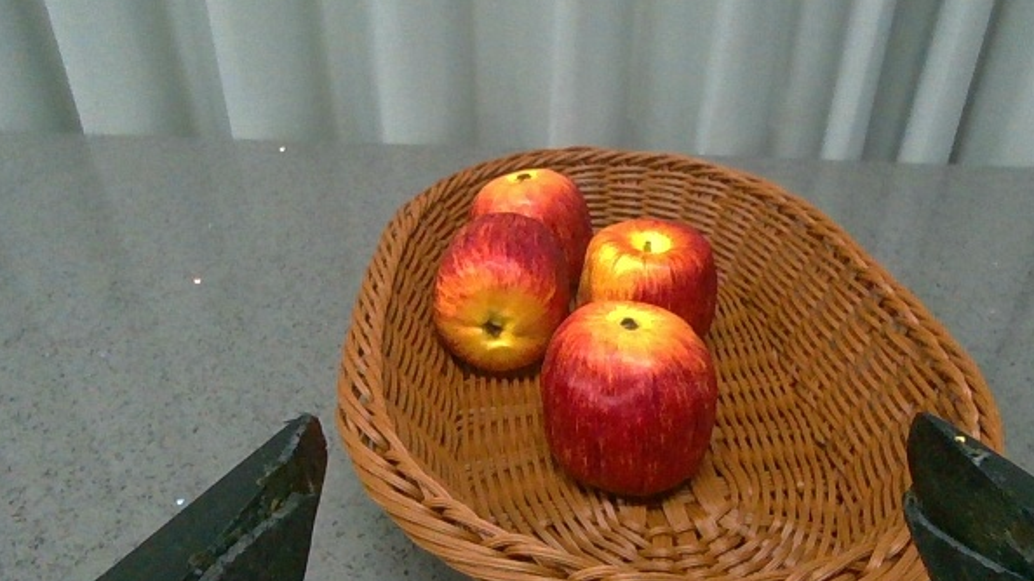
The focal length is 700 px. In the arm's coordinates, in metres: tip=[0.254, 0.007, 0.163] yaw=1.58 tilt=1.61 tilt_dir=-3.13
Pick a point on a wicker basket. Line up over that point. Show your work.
Wicker basket: at (822, 374)
Going straight down, the gripper lands: below the picture
Gap right in the picture ≈ 0.124 m
Gap up in the picture ≈ 0.183 m
Picture right, in the arm's axes = (cos(yaw), sin(yaw)) = (cos(1.58), sin(1.58)) = (-0.009, 1.000)
Picture up, in the arm's axes = (-sin(yaw), cos(yaw)) = (-1.000, -0.009)
Move = gap right × picture right + gap up × picture up = 0.124 × (-0.009, 1.000) + 0.183 × (-1.000, -0.009) = (-0.184, 0.122) m
New position = tip + move = (0.254, 0.007) + (-0.184, 0.122) = (0.070, 0.129) m
Distance to move = √((-0.184)² + 0.122²) = 0.221 m
Lined up before the move (within 0.02 m)? 0.221 ≥ 0.02, so no
